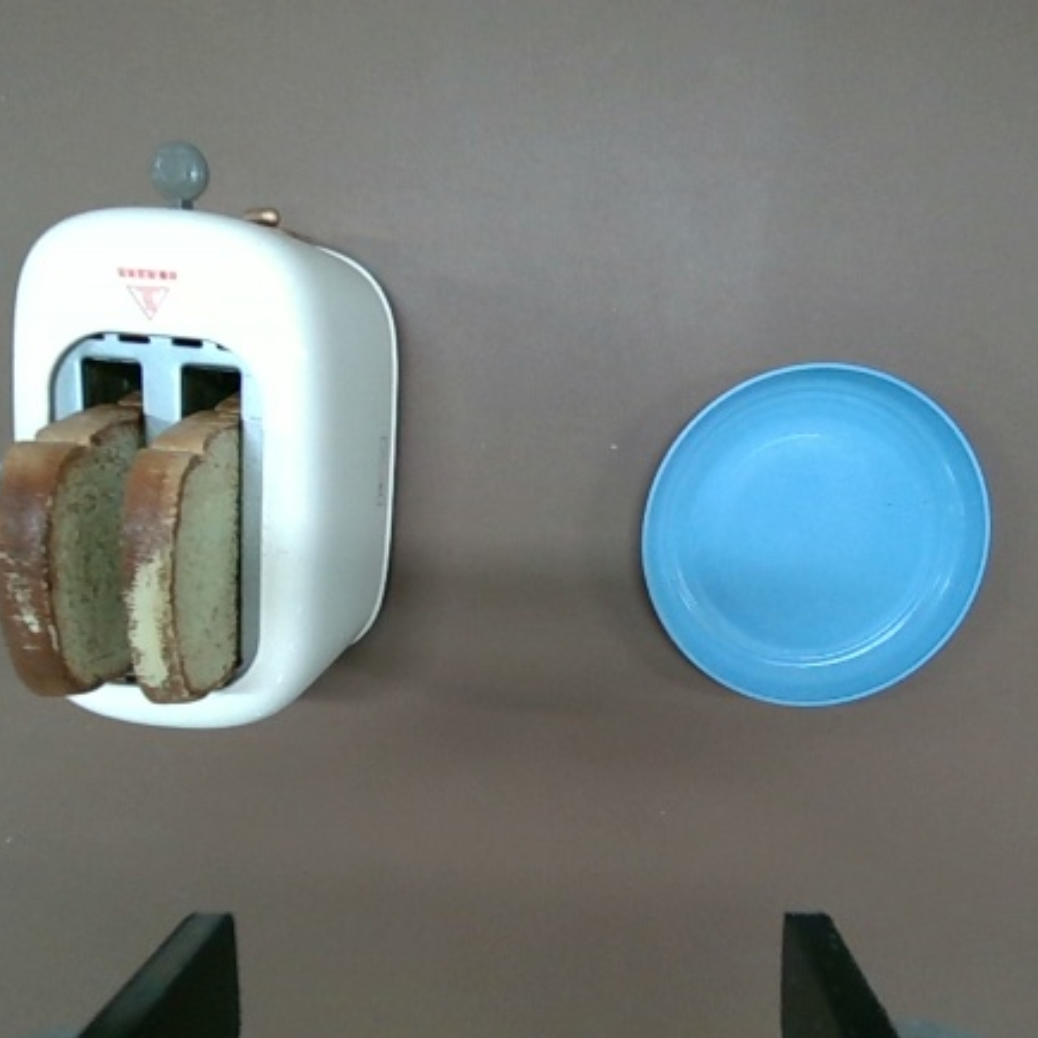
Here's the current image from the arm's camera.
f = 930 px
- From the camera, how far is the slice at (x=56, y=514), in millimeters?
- 324 mm.
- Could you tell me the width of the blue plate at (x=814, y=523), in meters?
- 0.198 m.
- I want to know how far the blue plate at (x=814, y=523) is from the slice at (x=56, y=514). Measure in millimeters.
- 393 mm.
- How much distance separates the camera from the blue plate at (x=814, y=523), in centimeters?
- 54.5 cm.
